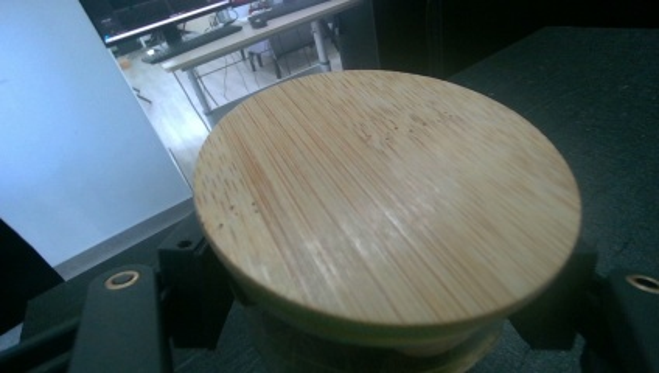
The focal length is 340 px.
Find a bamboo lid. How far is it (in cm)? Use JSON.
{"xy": [387, 202], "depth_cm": 6.6}
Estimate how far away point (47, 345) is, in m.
0.061
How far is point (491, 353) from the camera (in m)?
0.114
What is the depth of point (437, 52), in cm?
148.0
